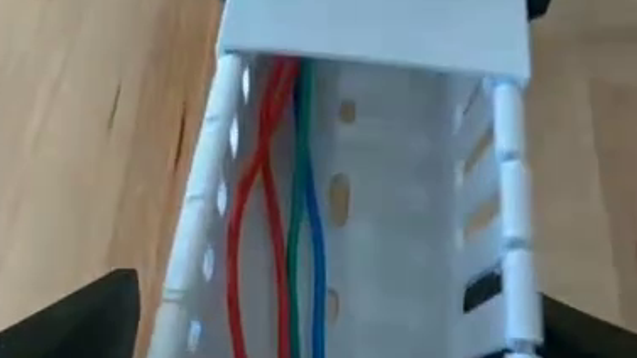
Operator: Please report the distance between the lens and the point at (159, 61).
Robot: About 15.8cm.
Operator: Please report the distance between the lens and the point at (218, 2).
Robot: About 16.9cm.
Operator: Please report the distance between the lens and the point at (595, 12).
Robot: About 17.6cm.
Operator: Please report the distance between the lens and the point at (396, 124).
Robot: About 15.1cm.
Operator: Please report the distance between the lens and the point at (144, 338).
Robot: About 12.5cm.
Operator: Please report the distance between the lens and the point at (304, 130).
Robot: About 14.7cm.
